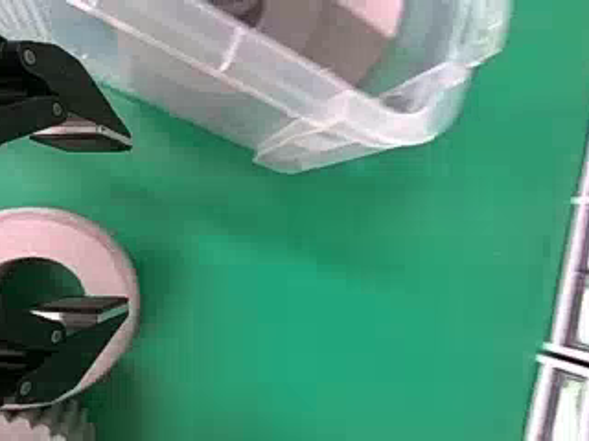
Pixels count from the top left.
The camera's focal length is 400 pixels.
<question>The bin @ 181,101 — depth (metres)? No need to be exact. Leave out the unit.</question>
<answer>0.24</answer>
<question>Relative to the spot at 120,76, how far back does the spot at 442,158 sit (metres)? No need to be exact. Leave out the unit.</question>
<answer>0.13</answer>
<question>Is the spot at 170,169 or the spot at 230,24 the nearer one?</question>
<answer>spot at 230,24</answer>
